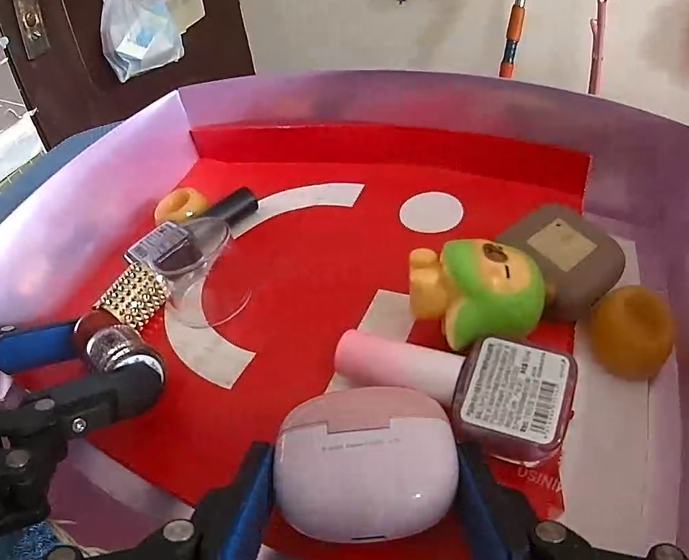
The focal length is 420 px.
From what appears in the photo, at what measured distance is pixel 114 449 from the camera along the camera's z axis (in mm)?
137

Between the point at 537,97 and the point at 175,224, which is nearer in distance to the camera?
the point at 537,97

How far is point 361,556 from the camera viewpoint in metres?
0.100

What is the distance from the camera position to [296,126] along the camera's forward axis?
9.62 inches

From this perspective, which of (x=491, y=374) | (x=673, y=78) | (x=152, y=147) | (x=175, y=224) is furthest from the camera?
(x=673, y=78)

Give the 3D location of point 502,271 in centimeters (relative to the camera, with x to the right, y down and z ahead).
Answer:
(5.0, -0.4, 12.8)

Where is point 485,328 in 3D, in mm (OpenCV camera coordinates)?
(44, 15, 126)

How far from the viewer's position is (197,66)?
3.537 feet

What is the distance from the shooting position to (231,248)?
8.55 inches

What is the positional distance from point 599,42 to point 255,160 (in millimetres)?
944

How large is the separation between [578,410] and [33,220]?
0.885 ft

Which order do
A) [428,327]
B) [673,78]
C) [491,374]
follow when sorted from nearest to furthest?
[491,374] → [428,327] → [673,78]

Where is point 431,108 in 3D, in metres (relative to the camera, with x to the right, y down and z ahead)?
(0.044, -0.091, 0.205)

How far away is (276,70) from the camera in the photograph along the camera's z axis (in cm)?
132.0

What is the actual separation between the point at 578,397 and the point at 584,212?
0.116 metres

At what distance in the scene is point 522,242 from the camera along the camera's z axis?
158mm

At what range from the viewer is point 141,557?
0.059 metres

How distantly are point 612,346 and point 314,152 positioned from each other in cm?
19.6

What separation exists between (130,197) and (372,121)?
0.514ft

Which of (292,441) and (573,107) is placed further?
(573,107)

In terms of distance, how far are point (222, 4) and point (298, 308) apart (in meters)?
1.339

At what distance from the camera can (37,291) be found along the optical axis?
0.190 metres

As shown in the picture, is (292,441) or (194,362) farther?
(194,362)
